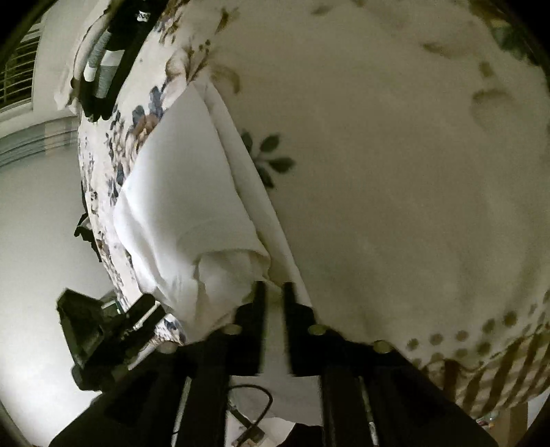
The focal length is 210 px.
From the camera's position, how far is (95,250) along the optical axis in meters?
1.450

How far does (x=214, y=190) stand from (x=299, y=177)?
2.41 inches

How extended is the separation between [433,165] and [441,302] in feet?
0.268

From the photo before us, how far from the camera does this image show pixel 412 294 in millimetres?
105

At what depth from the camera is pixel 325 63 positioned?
0.299 feet

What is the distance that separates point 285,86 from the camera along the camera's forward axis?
11.0 centimetres

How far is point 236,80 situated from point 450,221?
6.65 inches

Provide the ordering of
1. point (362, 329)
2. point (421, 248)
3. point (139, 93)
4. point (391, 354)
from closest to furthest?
point (391, 354) < point (421, 248) < point (362, 329) < point (139, 93)

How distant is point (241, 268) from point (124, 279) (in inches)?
21.87

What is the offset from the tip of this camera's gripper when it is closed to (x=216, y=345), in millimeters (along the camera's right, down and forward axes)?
(-21, 5, -59)

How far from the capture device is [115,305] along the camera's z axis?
1.313m

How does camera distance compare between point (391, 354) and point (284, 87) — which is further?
point (284, 87)

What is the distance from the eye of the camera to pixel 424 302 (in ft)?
0.332

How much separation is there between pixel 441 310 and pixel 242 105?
19.6 cm

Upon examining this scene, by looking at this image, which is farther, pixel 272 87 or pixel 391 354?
pixel 272 87

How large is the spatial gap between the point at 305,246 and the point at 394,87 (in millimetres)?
114

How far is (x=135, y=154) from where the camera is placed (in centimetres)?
25.7

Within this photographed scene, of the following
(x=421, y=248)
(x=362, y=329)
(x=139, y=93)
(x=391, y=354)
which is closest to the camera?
(x=391, y=354)

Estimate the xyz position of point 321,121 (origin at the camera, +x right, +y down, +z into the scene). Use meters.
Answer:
(0.030, -0.066, 0.107)

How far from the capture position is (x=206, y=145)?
5.61 inches

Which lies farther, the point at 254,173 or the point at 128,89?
the point at 128,89

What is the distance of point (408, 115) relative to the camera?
0.260 ft

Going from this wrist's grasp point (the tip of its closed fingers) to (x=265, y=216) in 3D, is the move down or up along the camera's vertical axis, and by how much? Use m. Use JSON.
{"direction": "up", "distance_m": 0.049}

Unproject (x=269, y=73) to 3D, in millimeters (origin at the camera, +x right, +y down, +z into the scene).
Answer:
(0, -109, 112)

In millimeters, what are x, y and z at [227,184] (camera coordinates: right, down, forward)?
(-29, -34, 142)

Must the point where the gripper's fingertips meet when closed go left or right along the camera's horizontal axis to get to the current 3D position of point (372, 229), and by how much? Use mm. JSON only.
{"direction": "right", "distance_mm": 57}

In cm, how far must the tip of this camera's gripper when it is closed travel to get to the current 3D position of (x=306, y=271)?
3.1
